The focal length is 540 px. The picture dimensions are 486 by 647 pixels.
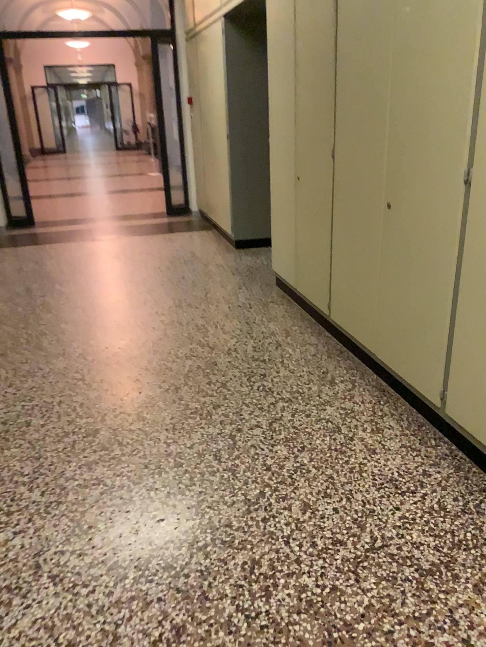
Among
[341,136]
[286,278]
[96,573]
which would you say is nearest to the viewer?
[96,573]

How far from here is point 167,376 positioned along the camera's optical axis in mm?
3098

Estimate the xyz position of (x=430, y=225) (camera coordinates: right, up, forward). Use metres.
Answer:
(0.78, 0.38, 2.24)

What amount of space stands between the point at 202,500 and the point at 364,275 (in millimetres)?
1466

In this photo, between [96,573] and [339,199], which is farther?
[339,199]

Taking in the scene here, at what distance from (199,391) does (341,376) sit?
79 centimetres

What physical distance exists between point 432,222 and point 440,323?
0.42m

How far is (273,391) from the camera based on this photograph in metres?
2.88

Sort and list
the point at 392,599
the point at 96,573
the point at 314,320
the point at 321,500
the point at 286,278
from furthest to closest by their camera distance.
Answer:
the point at 286,278 > the point at 314,320 > the point at 321,500 > the point at 96,573 > the point at 392,599

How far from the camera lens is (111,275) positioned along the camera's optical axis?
4965 mm

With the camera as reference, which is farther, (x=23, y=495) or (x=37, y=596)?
(x=23, y=495)

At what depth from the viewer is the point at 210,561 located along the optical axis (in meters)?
1.83

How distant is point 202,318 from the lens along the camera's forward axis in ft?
12.8

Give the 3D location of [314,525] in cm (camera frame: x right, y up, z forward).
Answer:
(26, -76, 196)

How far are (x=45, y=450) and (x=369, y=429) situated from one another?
1496mm

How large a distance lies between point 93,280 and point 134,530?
127 inches

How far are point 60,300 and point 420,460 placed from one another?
3158 mm

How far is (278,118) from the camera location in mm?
3842

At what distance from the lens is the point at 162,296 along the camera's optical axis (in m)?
4.41

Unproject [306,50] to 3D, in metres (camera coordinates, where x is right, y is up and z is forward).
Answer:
(0.39, 1.60, 3.23)

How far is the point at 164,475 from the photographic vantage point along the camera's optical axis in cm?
228

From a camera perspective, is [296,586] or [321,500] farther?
[321,500]

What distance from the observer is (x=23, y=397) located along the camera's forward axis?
2.94 meters
